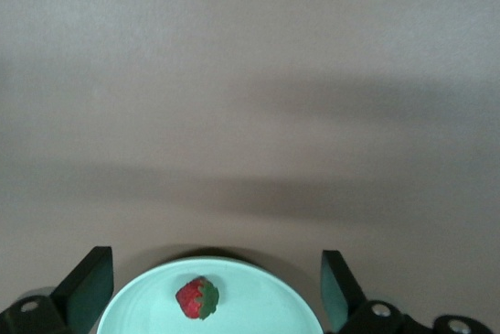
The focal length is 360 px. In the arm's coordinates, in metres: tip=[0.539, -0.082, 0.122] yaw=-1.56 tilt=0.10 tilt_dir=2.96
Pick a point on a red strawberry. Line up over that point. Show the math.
Red strawberry: pixel (196, 298)
Where the gripper would land: (230, 182)
Offset right in the image ≈ -0.028 m
Offset up in the image ≈ -0.088 m
Image right, in the arm's axes = (cos(yaw), sin(yaw)) = (cos(-1.56), sin(-1.56)) = (0.011, -1.000)
Image up, in the arm's axes = (-sin(yaw), cos(yaw)) = (1.000, 0.011)
Move = offset right × image right + offset up × image up = -0.028 × (0.011, -1.000) + (-0.088) × (1.000, 0.011) = (-0.088, 0.027) m
New position = tip + move = (0.539, -0.082) + (-0.088, 0.027) = (0.451, -0.055) m
Length of the move = √((-0.088)² + 0.027²) = 0.092 m
Lined up already (within 0.02 m)? 0.092 ≥ 0.02, so no
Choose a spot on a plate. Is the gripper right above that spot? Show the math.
Plate: pixel (261, 315)
Where the gripper would land: (230, 182)
Offset right in the image ≈ 0.025 m
Offset up in the image ≈ -0.122 m
Image right, in the arm's axes = (cos(yaw), sin(yaw)) = (cos(-1.56), sin(-1.56)) = (0.011, -1.000)
Image up, in the arm's axes = (-sin(yaw), cos(yaw)) = (1.000, 0.011)
Move = offset right × image right + offset up × image up = 0.025 × (0.011, -1.000) + (-0.122) × (1.000, 0.011) = (-0.122, -0.026) m
New position = tip + move = (0.539, -0.082) + (-0.122, -0.026) = (0.417, -0.108) m
Length of the move = √((-0.122)² + (-0.026)²) = 0.125 m
Lined up (within 0.02 m)? 0.125 ≥ 0.02, so no
